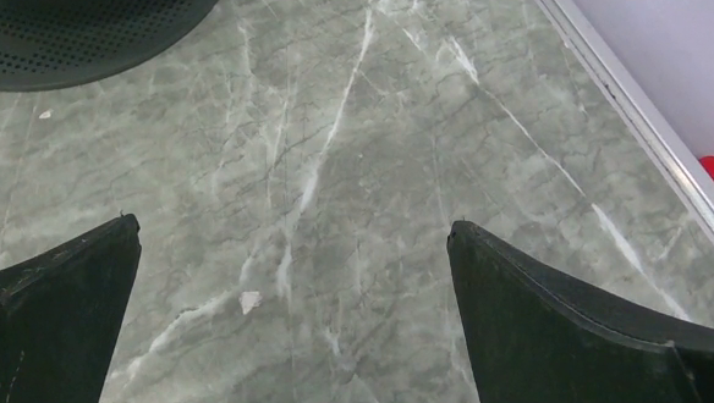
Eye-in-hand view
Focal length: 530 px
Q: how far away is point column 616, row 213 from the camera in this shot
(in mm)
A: It's about 245 mm away.
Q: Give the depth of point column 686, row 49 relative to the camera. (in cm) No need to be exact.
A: It's 29 cm away.
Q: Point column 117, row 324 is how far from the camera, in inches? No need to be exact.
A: About 5 in from the camera.
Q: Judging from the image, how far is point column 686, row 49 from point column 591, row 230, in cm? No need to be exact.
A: About 13 cm, straight-line.
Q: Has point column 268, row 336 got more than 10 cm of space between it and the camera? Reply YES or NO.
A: YES
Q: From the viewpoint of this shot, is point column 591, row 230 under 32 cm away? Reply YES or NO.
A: YES
